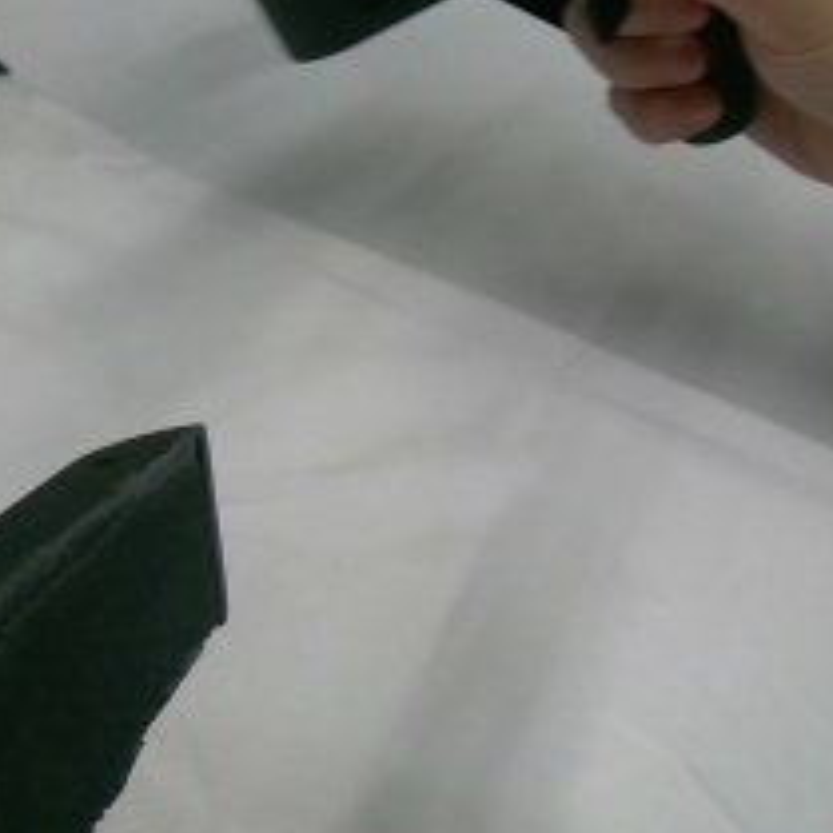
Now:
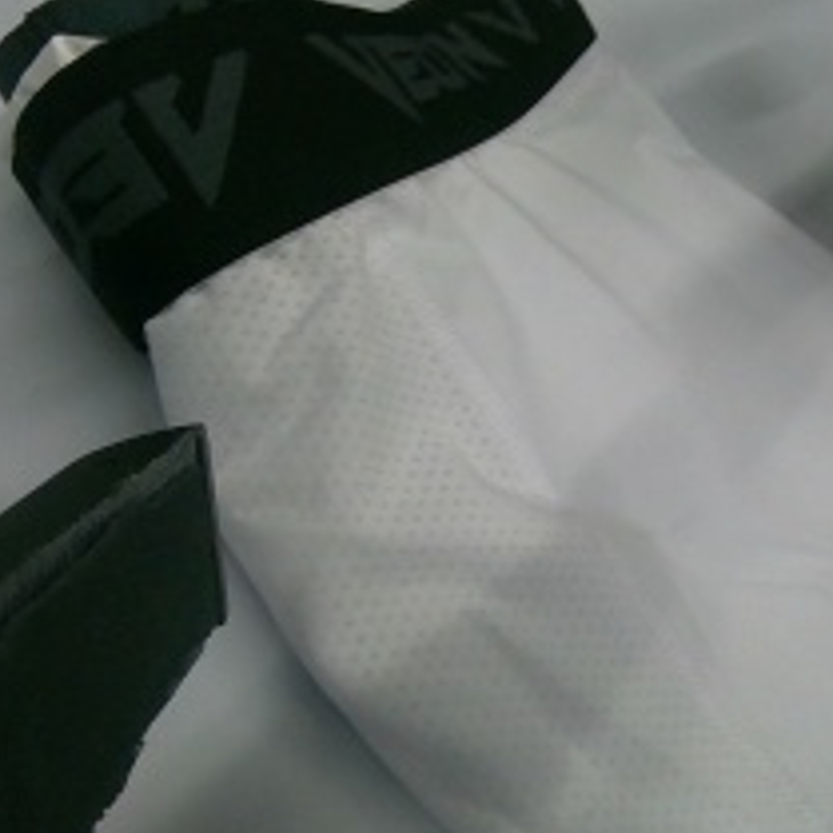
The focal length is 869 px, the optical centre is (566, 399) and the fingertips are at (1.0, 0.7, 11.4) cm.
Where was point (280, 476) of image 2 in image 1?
out of view
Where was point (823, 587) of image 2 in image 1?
[257, 535]
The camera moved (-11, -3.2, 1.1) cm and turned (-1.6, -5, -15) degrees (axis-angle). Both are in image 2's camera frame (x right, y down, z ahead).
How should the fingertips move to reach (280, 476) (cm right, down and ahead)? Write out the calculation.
In image 1: out of view, so can't triangulate
Estimated depth: about 13.1 cm
Right of the camera = (x - centre x) * depth / focal length = (280 - 566) * 13.1 / 869 = -4.3 cm
Down from the camera = (y - centre y) * depth / focal length = (476 - 399) * 13.1 / 869 = 1.2 cm
From the fingertips = (right, down, depth) - fingertips = (-4.3, 1.2, 13.1) - (1.0, 0.7, 11.4) = (-5.3, 0.5, 1.7) cm
Between the fingers? no
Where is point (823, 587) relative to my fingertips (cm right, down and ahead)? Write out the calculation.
In image 1: (257, 535)
Lens distortion: small
Corrected for the turn = (257, 535) rotated by (1.6, 5, 15) degrees = (319, 435)
Parallax in x = 319 - 823 = -504 px
Pixels from centre = 319 - 566 = -247 px
Depth = (focal length * move right - pixels from centre * move ahead) / parallax = (869 * (-11) - (-247) * 1.1) / (-504) = (-9559 - (-271.7)) / (-504) = -9287.3 / (-504) = 18.4 cm
Right of the camera = (x - centre x) * depth / focal length = (823 - 566) * 18.4 / 869 = 5.4 cm
Down from the camera = (y - centre y) * depth / focal length = (587 - 399) * 18.4 / 869 = 4.0 cm
From the fingertips = (right, down, depth) - fingertips = (5.4, 4.0, 18.4) - (1.0, 0.7, 11.4) = (4.4, 3.3, 7.0) cm
Between the fingers? no
